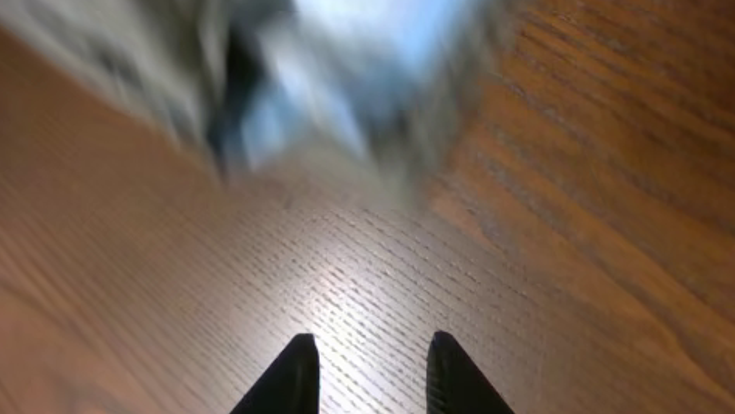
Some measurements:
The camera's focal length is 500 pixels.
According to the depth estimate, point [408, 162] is 0.218 m from the camera.
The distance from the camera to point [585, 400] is 0.202 m.
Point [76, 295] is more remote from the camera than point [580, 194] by 0.099 m.
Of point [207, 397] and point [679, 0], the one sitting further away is point [207, 397].
